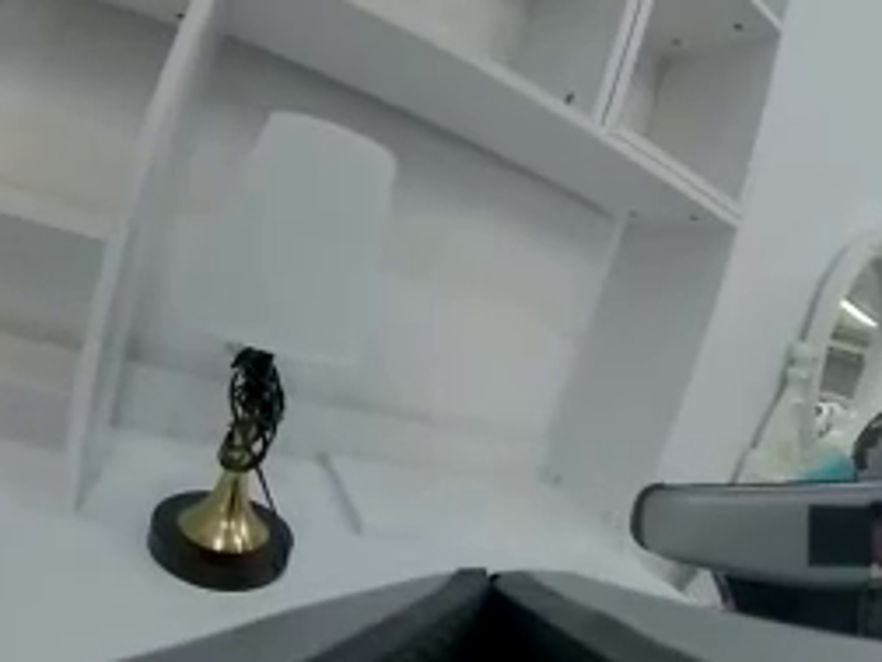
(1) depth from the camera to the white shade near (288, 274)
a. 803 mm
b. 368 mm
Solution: b. 368 mm
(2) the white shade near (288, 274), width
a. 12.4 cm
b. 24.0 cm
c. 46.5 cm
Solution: a. 12.4 cm
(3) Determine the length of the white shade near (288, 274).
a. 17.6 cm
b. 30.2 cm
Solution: a. 17.6 cm
